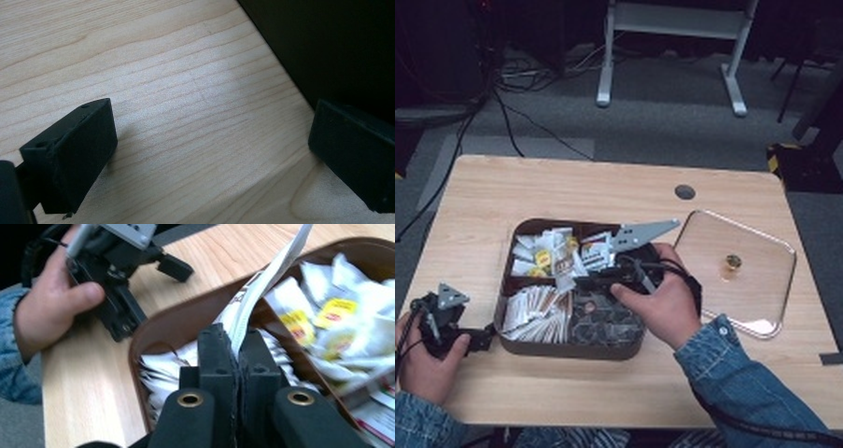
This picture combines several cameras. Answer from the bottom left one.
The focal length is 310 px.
**How much distance lies between pixel <214, 282> and pixel <142, 319>, point to point? Give it in cm.**
distance from pixel <214, 282> to pixel <142, 319> is roughly 12.3 cm

**For this image, determine the depth of pixel <140, 428>. Give it in cm.**
In camera coordinates, pixel <140, 428> has a depth of 27.8 cm.

**how far apart pixel <120, 296> and pixel <235, 224>
Give it in cm.**
The distance from pixel <120, 296> to pixel <235, 224> is 22.7 cm.

**What is the direct line distance between pixel <392, 336> and pixel <250, 390>? Give it in cm.**
The actual distance between pixel <392, 336> and pixel <250, 390> is close to 20.3 cm.

**Is pixel <214, 282> more remote from the camera than pixel <392, 336>?**
Yes.

